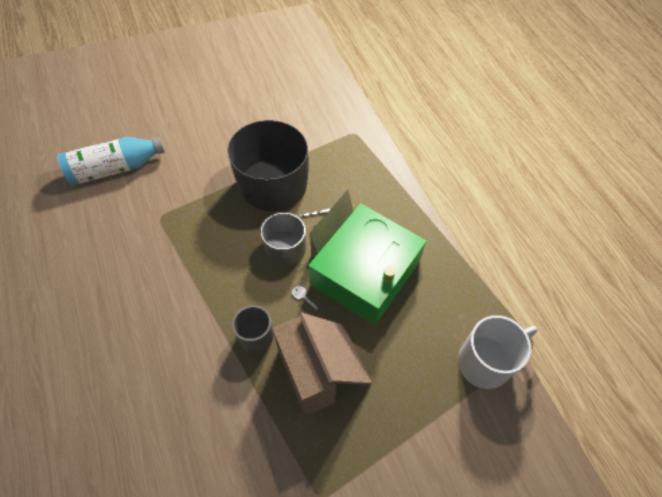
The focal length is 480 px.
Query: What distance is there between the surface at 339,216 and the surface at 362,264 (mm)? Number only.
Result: 126
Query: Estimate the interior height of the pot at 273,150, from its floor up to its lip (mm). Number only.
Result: 99
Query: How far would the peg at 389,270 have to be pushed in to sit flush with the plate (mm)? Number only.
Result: 28
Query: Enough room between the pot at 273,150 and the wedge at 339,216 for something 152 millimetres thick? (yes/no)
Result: no
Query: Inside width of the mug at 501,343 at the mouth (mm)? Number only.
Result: 87
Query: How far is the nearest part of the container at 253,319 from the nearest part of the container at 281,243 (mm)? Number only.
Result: 110
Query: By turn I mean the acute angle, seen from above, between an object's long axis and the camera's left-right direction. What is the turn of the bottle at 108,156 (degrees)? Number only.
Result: 23
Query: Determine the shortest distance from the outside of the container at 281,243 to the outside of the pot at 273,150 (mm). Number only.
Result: 43
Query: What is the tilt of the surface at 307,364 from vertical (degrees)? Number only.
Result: 90
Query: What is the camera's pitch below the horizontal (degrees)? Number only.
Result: 58
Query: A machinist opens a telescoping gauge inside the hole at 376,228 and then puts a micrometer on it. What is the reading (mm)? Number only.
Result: 43
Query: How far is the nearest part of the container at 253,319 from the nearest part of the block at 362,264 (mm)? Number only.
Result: 100
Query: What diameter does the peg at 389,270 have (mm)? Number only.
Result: 20
